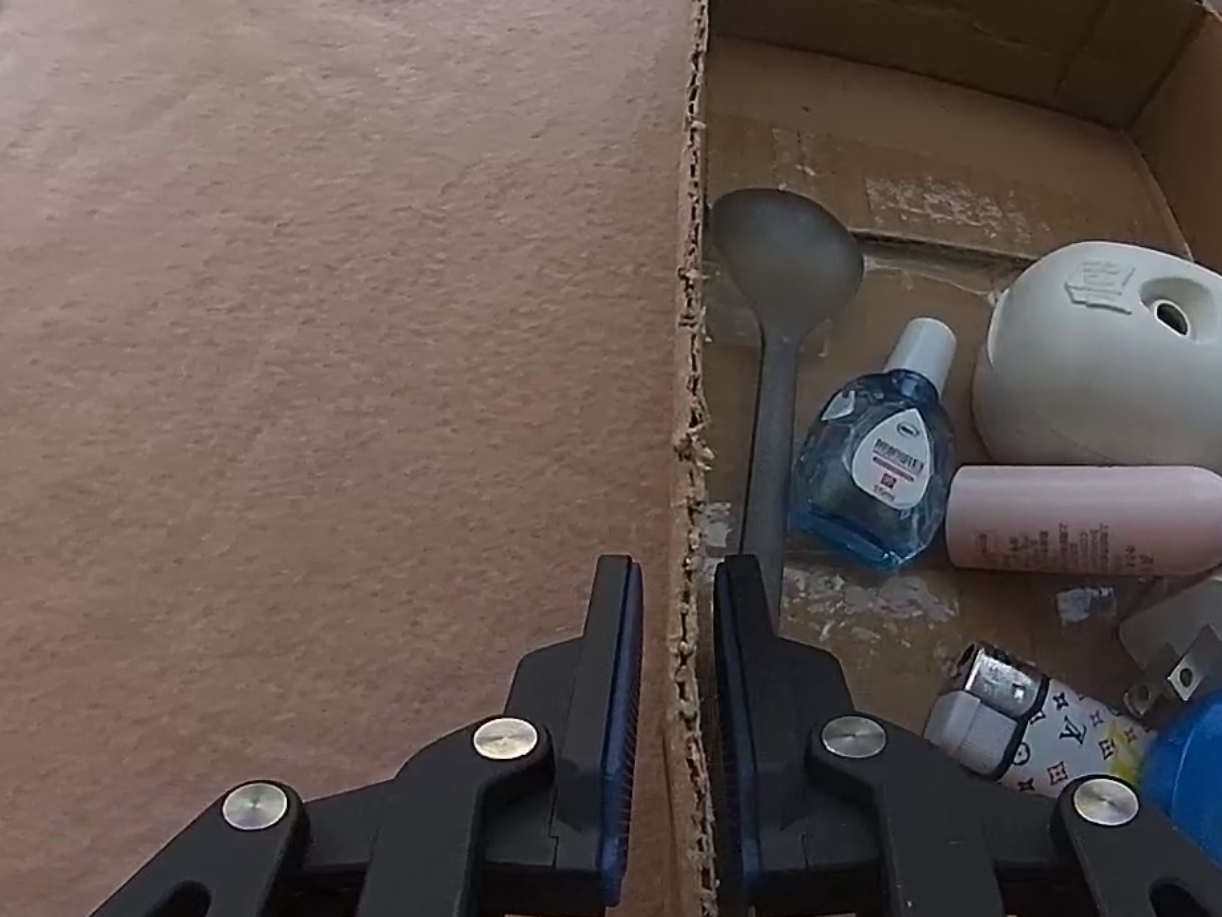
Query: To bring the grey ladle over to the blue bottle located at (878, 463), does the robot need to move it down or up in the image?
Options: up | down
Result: down
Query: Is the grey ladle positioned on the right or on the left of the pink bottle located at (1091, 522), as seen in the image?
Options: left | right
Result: left
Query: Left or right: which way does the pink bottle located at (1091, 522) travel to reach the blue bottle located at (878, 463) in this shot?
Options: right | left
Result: left
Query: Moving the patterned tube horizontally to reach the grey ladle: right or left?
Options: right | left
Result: left
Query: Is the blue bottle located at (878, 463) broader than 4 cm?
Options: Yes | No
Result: No
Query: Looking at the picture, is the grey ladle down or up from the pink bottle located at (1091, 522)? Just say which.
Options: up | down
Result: up
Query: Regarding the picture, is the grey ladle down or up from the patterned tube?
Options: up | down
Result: up
